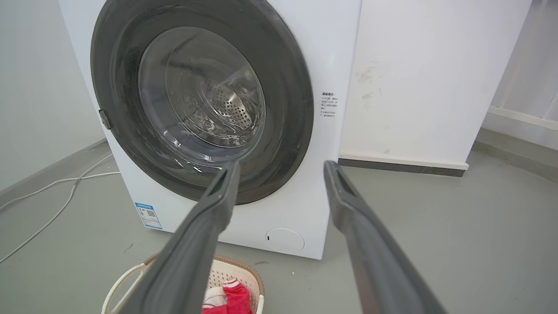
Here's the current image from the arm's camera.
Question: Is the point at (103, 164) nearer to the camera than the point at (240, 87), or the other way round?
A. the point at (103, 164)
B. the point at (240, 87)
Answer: B. the point at (240, 87)

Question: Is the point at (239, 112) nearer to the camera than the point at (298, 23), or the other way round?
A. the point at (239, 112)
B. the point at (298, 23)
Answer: B. the point at (298, 23)

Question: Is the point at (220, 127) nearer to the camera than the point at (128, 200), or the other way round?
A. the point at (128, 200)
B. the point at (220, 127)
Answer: B. the point at (220, 127)

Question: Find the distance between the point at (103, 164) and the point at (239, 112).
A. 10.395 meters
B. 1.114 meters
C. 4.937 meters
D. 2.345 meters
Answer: B. 1.114 meters

